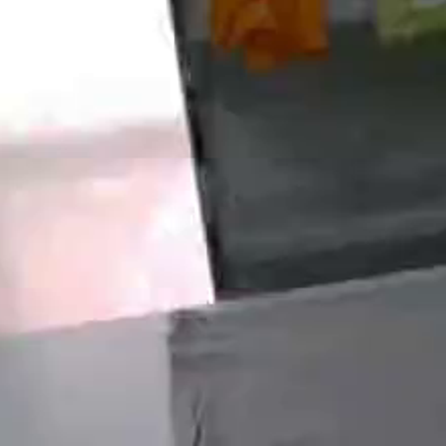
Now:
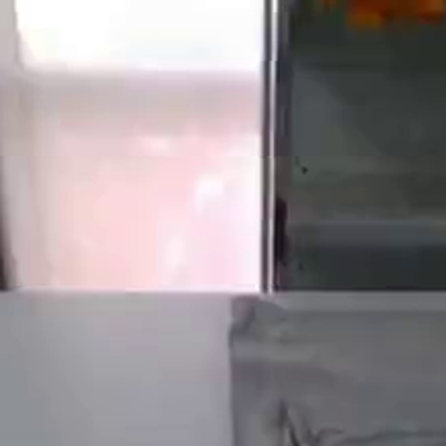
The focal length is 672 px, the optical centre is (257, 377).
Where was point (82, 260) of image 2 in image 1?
[49, 307]
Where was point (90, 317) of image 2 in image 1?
[60, 347]
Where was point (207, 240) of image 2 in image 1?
[161, 270]
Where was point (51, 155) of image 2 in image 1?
[6, 215]
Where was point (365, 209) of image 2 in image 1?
[292, 222]
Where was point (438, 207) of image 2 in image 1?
[356, 211]
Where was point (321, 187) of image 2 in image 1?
[252, 208]
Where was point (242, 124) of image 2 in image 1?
[175, 161]
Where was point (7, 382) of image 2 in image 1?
[3, 402]
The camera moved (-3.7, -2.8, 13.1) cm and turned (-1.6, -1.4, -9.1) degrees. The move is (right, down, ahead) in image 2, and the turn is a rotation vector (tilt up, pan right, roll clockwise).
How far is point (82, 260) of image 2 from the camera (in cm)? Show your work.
In image 1: (49, 307)
Lens distortion: small
Corrected for the turn = (49, 307) rotated by (1.6, 1.4, 9.1) degrees = (81, 258)
Shift in y = 258 - 260 = -2 px, too small to triangulate
Depth ≈ 169.0 cm
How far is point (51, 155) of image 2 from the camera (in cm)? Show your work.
In image 1: (6, 215)
Lens distortion: small
Corrected for the turn = (6, 215) rotated by (1.6, 1.4, 9.1) degrees = (53, 160)
Shift in y = 160 - 155 = 5 px, too small to triangulate
Depth ≈ 158.9 cm
